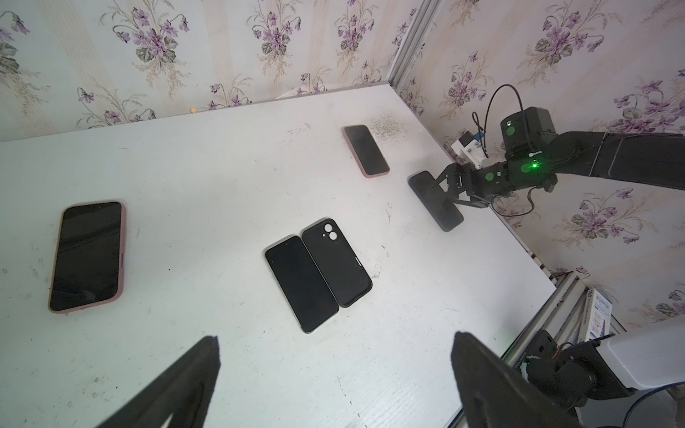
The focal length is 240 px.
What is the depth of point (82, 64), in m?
0.401
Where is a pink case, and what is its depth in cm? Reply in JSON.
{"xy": [122, 235], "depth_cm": 36.8}
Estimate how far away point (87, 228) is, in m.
0.357
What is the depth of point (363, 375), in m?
0.376
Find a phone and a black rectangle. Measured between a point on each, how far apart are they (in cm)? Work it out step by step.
Phone: at (89, 259), depth ≈ 34.1 cm
Black rectangle: at (312, 302), depth ≈ 40.1 cm
Gap across the image ≈ 32.1 cm
Depth gap = 40.1 − 34.1 = 6.0 cm
Distance = √(gap across the image² + depth gap²) = √(32.1² + 6.0²) = 32.7 cm
